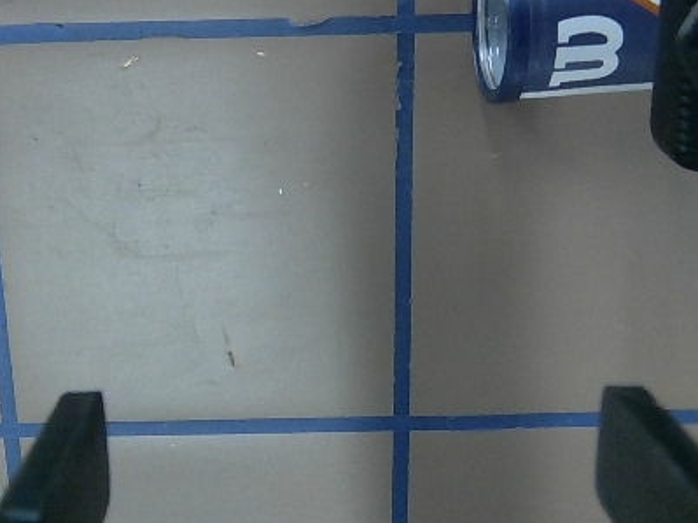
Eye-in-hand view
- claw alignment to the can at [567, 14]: 0.11 m right and 0.08 m up
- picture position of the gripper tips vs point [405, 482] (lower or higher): higher
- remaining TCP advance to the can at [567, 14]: 0.23 m
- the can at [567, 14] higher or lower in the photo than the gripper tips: higher
